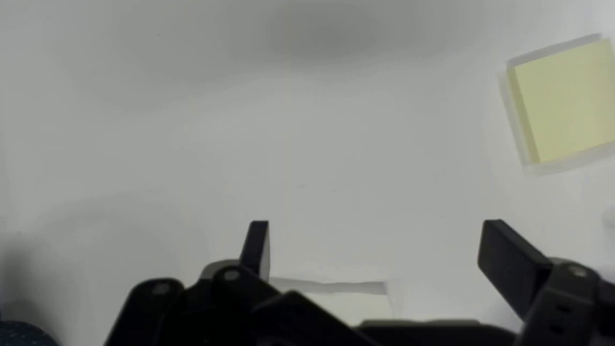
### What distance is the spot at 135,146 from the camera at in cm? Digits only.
31.0

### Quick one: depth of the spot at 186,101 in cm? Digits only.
30.9

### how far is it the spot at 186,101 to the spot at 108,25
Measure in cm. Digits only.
8.3

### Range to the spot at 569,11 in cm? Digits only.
31.0

